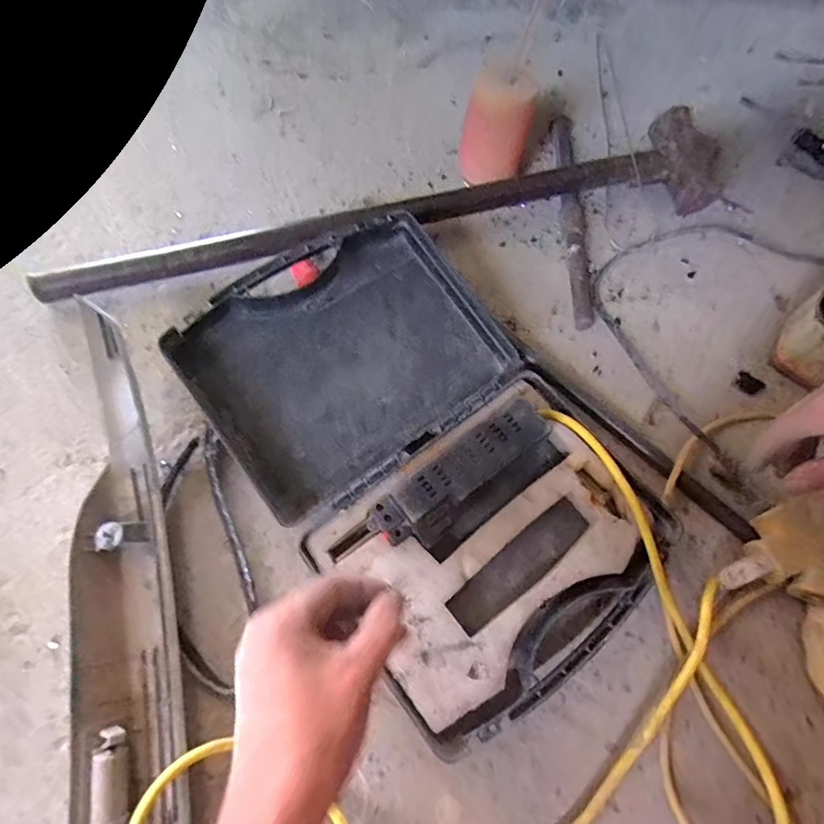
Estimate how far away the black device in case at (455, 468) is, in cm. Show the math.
Edge pixels: (389, 543), (545, 424)
Actual size ~ 18.2 cm
Apparent size = sqrt((545 - 389)**2 + (543 - 424)**2) = 196 px
Focal length ~ 480 px
Depth = focal length * actual size / apparent size = 480 * 18.2 / 196 = 44.6 cm
